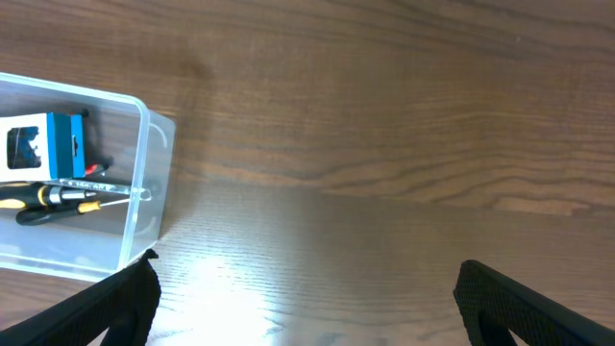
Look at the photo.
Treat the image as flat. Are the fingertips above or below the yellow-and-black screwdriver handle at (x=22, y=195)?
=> below
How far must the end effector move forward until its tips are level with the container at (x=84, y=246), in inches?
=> 9.8
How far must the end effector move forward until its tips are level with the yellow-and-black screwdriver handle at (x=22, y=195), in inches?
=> 9.7
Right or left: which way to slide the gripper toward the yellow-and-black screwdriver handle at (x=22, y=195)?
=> left
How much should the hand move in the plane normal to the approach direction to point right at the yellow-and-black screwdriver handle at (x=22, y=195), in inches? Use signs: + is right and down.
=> (-13.2, 4.2)
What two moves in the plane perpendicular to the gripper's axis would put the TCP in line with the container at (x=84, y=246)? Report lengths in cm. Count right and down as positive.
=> (-28.8, 18.3)
